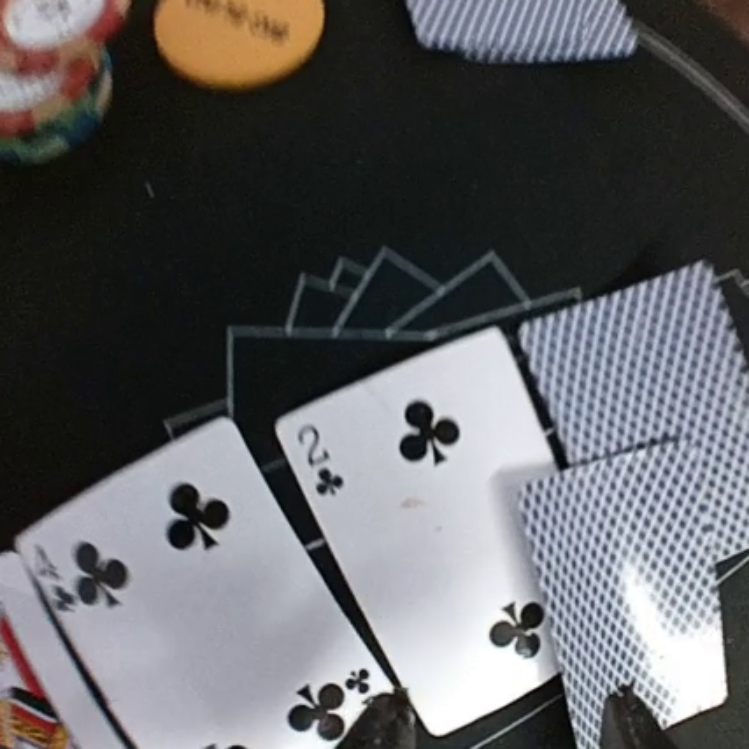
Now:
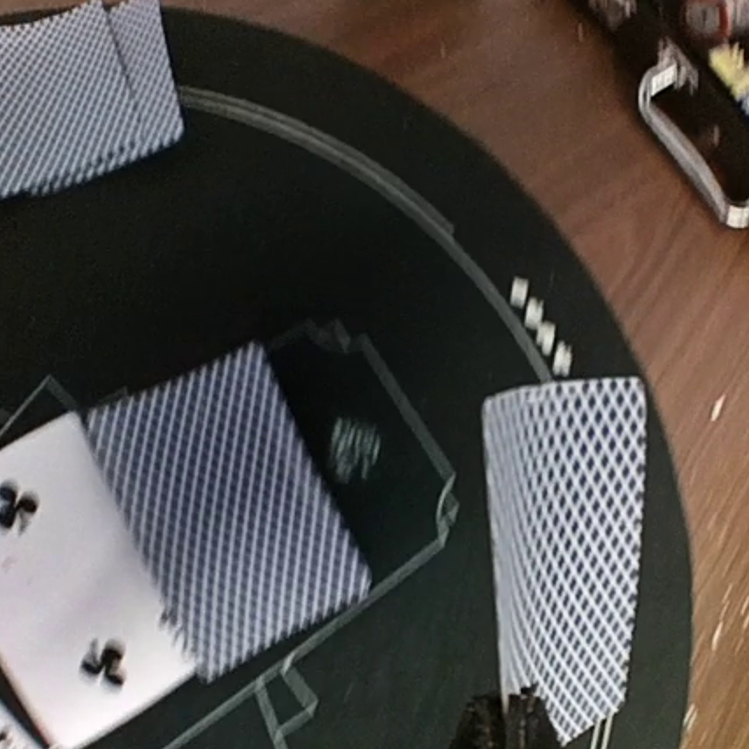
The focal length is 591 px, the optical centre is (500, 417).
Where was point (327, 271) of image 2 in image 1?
[746, 225]
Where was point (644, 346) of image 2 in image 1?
out of view
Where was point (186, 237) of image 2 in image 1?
[630, 153]
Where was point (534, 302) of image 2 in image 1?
out of view
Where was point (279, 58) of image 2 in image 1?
[680, 7]
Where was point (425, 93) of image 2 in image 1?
out of view
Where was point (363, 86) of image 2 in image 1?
out of view
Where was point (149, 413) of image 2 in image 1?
[604, 323]
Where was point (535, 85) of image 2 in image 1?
out of view
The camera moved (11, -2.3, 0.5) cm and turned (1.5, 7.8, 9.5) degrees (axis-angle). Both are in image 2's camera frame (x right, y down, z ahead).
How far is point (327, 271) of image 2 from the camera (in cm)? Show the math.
Same point in image 1: (746, 225)
Lens distortion: too large to triangulate
Depth ~ 19.7 cm
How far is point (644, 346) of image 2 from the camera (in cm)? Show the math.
Same point in image 1: out of view, so can't triangulate
Depth ~ 26.5 cm
